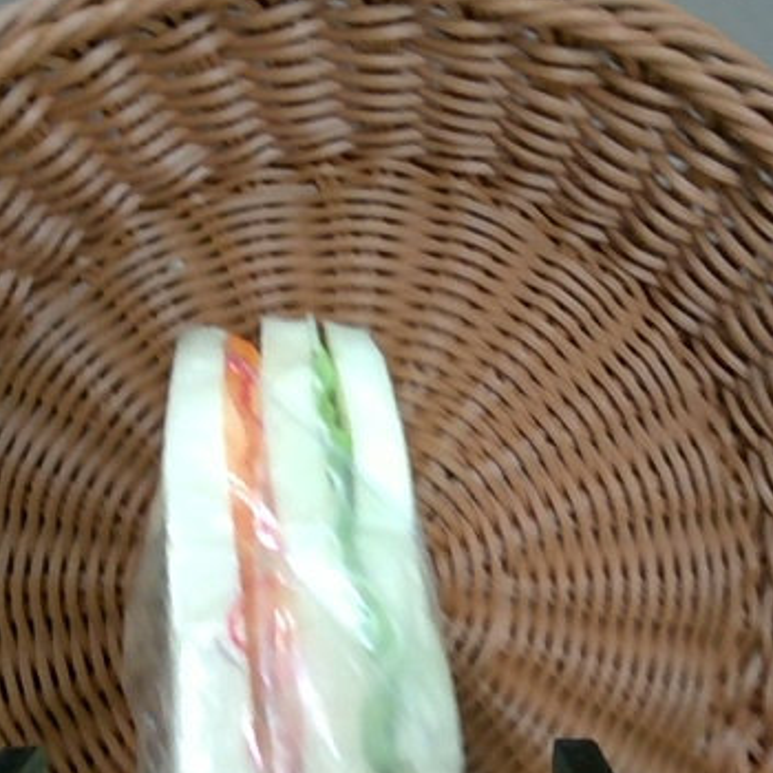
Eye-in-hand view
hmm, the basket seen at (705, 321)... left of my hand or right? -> Right for the basket seen at (705, 321).
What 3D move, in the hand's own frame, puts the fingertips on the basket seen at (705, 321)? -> It's 10.3 cm to the right, 7.3 cm up and 7.1 cm forward in the gripper's frame.
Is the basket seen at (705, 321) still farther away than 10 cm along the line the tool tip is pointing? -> No
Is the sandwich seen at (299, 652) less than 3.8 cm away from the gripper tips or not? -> Yes
